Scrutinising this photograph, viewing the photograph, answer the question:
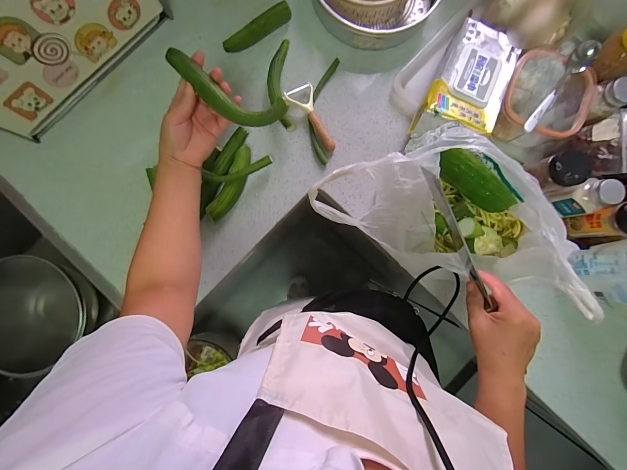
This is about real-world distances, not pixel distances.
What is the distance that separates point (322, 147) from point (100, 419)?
0.507 meters

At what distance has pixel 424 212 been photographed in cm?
45.8

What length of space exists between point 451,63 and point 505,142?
0.666 ft

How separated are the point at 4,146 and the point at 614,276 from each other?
1.129 meters

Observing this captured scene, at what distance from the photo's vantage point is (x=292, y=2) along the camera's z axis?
0.586 metres

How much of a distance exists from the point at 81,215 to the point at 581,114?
0.914 meters

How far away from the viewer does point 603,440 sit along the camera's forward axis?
21.87 inches

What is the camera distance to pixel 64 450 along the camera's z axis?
0.150 m

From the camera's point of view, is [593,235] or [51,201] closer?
[593,235]

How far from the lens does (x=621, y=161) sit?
45.9cm

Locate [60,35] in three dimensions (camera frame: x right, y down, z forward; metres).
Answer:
(-0.394, -0.310, 0.453)

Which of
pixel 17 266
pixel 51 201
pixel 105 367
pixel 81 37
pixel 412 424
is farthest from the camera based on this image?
pixel 17 266

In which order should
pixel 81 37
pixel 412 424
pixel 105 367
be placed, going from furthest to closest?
pixel 81 37
pixel 412 424
pixel 105 367

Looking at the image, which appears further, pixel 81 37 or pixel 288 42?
pixel 288 42

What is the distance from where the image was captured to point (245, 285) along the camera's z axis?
1.370 metres

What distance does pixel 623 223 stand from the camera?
0.449 meters

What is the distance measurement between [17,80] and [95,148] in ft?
0.442

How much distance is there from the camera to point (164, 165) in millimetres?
409

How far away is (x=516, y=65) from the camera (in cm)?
50.2

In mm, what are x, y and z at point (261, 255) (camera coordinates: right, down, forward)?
(-247, 96, 1383)

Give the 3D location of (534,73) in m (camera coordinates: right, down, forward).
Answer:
(0.398, -0.292, 0.524)

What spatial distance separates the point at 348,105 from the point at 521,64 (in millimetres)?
298

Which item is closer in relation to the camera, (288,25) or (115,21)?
(115,21)
